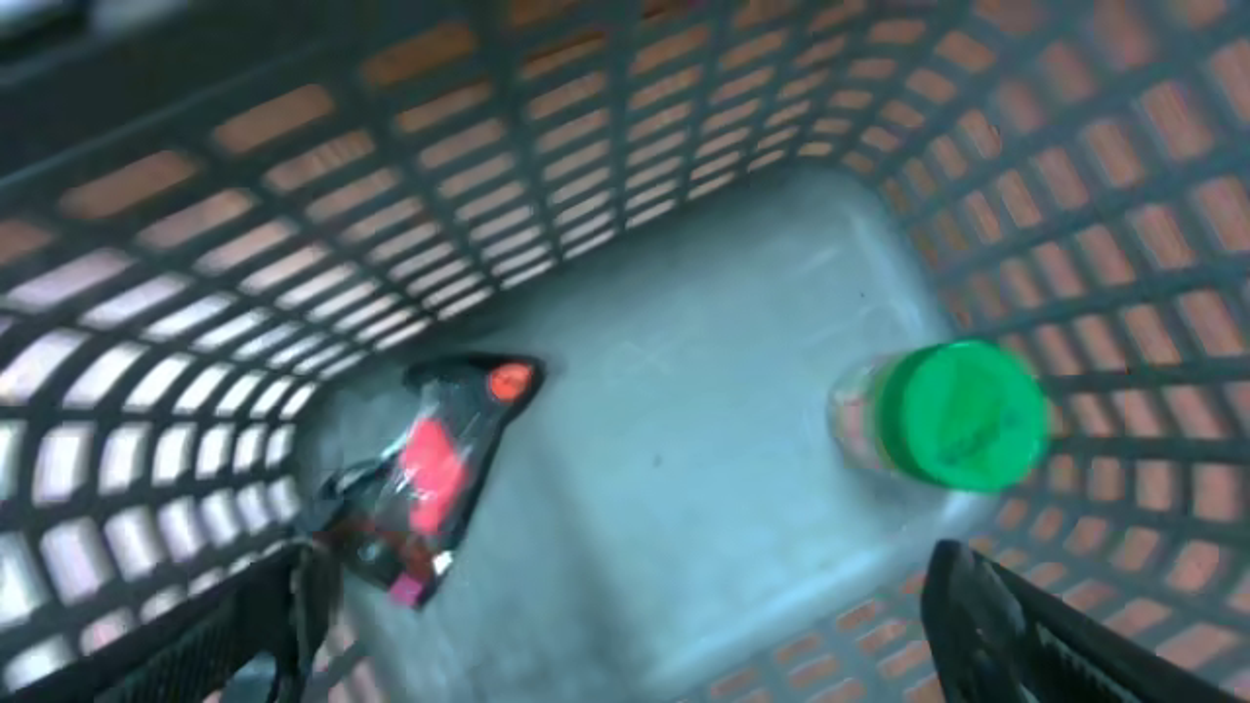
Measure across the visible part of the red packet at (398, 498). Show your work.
Real size ≈ 12.5 cm
Edges: (359, 577), (471, 356)
Size in pixels = sqrt((471 - 359)^2 + (577 - 356)^2) = 248 px
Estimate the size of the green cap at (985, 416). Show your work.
Real size ≈ 7.1 cm
Edges: (874, 416), (1047, 416)
Size in pixels = 1047 - 874 = 173 px
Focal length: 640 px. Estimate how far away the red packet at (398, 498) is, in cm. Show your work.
Depth = focal length * real size / size in pixels = 640 * 12.5 / 248 = 32.3 cm
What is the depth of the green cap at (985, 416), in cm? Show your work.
Depth = focal length * real size / size in pixels = 640 * 7.1 / 173 = 26.3 cm
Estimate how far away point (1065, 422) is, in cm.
30.2
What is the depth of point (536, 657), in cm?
33.3
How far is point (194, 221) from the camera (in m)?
0.169
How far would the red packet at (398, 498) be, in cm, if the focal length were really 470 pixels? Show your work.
Depth = focal length * real size / size in pixels = 470 * 12.5 / 248 = 23.7 cm
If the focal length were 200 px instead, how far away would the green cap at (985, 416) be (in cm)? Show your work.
Depth = focal length * real size / size in pixels = 200 * 7.1 / 173 = 8.2 cm
